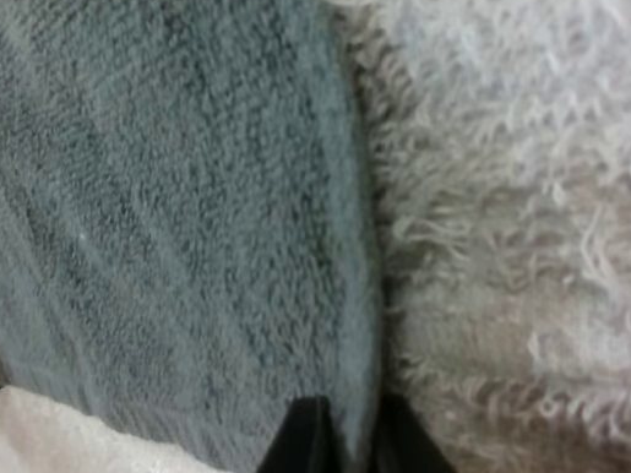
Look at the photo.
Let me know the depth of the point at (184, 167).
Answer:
5.0 in, roughly.
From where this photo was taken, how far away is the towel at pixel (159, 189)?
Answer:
Somewhere near 5.4 in.
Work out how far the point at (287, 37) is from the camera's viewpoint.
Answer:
The depth is 3.9 in.
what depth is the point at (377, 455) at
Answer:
Its depth is about 3.5 in.
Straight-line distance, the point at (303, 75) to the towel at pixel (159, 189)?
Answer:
My estimate is 1.9 in.
